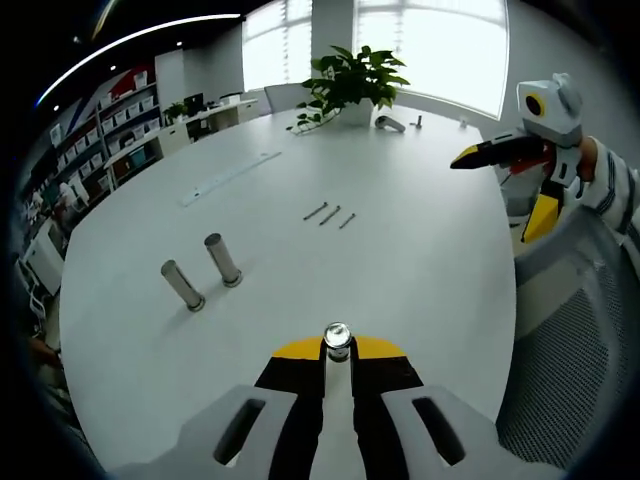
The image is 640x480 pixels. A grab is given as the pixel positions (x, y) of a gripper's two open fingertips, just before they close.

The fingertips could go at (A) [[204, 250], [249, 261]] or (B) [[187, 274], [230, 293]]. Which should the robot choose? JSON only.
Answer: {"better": "A", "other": "misses"}

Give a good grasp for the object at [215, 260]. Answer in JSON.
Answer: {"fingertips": [[207, 268], [238, 250]]}

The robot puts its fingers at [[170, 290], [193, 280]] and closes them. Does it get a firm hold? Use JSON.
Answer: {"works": true}

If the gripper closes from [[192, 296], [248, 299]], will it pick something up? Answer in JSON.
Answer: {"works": false, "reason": "misses"}

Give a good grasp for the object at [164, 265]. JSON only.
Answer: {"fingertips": [[169, 298], [195, 273]]}

